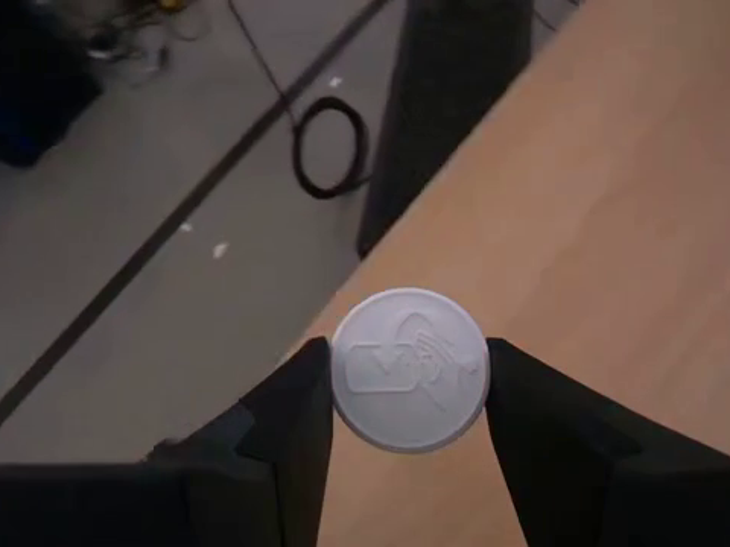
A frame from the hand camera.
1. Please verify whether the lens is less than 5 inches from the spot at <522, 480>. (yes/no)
yes
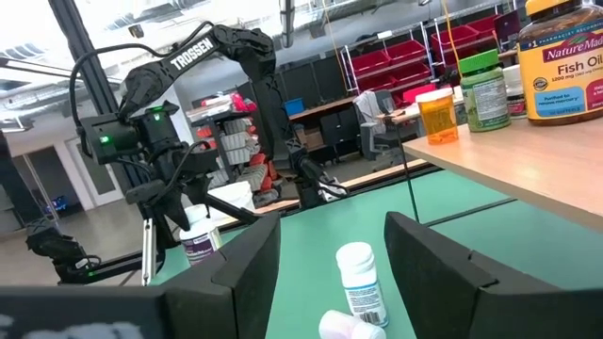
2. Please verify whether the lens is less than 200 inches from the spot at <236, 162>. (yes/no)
yes
